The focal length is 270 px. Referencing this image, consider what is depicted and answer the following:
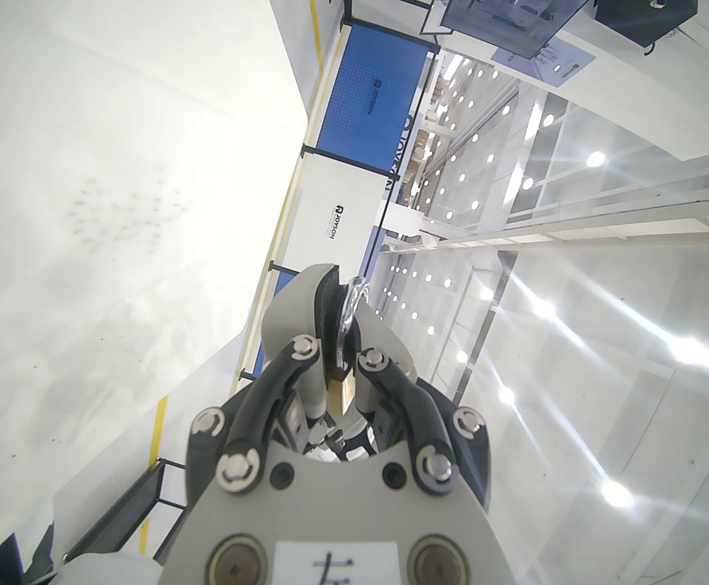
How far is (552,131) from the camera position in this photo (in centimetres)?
604.9

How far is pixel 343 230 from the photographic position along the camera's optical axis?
3.241m

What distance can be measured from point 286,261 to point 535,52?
3060 millimetres

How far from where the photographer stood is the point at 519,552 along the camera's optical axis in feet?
18.639

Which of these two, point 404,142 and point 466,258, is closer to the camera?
point 404,142

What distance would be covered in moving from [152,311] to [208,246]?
0.123 m

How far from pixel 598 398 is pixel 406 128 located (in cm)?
751.7

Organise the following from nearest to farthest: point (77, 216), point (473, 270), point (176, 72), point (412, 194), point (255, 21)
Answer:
point (77, 216), point (176, 72), point (255, 21), point (473, 270), point (412, 194)

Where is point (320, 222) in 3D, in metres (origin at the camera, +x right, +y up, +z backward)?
(-0.292, 0.863, -3.232)

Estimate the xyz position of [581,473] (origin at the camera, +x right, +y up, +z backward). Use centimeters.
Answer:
(566.4, -429.7, -582.0)

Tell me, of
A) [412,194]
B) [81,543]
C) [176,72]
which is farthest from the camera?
[412,194]

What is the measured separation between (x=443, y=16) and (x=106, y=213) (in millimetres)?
2856

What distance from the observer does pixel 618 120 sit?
2.851 m

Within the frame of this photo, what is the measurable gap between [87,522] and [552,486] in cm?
897.8

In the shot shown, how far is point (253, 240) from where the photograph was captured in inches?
22.81

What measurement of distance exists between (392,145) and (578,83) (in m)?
2.114

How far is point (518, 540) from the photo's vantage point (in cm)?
585.0

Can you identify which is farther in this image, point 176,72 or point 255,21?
point 255,21

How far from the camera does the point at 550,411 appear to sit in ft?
21.500

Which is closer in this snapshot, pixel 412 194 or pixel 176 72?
pixel 176 72

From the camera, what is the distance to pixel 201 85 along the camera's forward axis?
260mm

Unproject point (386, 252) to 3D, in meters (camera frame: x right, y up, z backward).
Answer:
(1.779, 1.733, -11.260)

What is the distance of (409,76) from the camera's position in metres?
2.834
